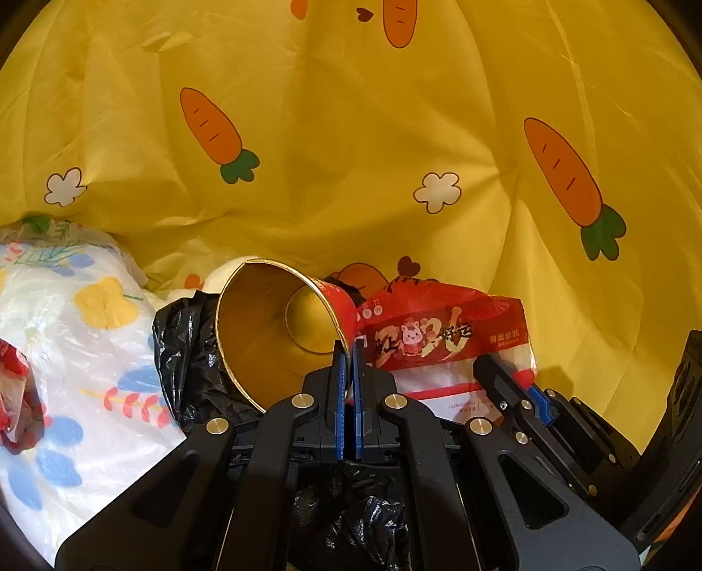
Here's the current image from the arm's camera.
Q: For this image, is the camera closer to the yellow quilt @ (352, 153) or not, when compared with the red paper cup @ (281, 328)?
A: No
Q: For this image, is the camera closer to the surface at (385, 189) or not, when compared with the black bag @ (187, 355)?
A: No
Q: For this image, is the camera closer to the surface at (321, 314) or not, when compared with the surface at (226, 175)?
A: Yes
Q: For this image, is the camera closer to the surface at (338, 215) or not, when compared with the surface at (529, 127)?
A: No
Q: Let me know the depth of the surface at (469, 152). Reply in plain English.
A: Approximately 12.6 in.
